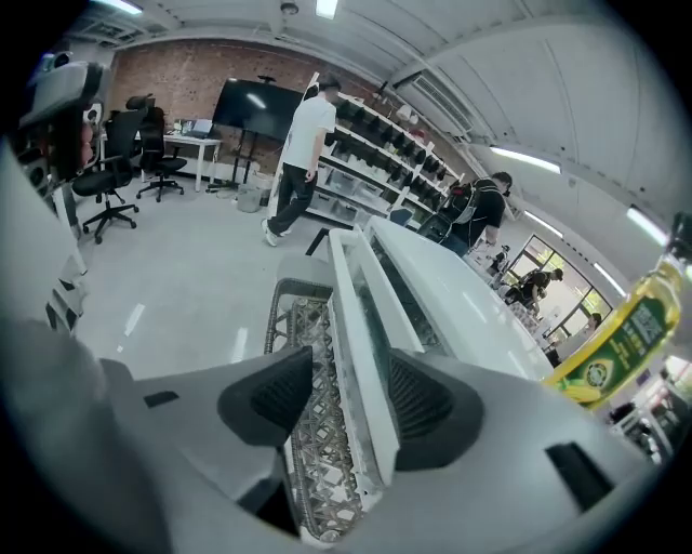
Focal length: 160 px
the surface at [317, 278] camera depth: 83 centimetres
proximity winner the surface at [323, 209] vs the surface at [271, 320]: the surface at [271, 320]
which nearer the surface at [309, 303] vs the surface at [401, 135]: the surface at [309, 303]
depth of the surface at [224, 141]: 182 centimetres
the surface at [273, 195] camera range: 217 centimetres
